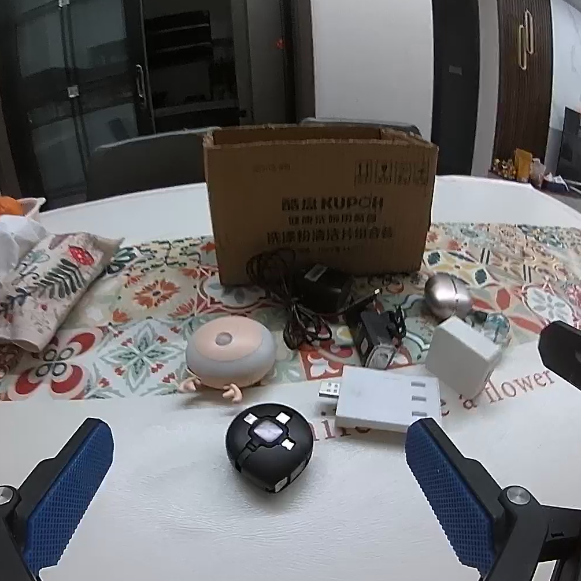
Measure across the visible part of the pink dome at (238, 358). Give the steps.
Actual size ≈ 6.8 cm
Endpoints: (186, 348), (274, 366)
Size in pixels = √((274 - 186)² + (366 - 348)²) = 90 px
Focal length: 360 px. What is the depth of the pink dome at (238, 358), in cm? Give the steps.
Distance = focal length × actual size / size in pixels = 360 × 6.8 / 90 = 27.2 cm
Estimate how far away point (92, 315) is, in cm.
36.0
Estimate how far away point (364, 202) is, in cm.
32.0
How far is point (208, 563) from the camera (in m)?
0.165
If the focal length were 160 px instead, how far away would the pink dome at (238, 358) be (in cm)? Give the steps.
Distance = focal length × actual size / size in pixels = 160 × 6.8 / 90 = 12.1 cm
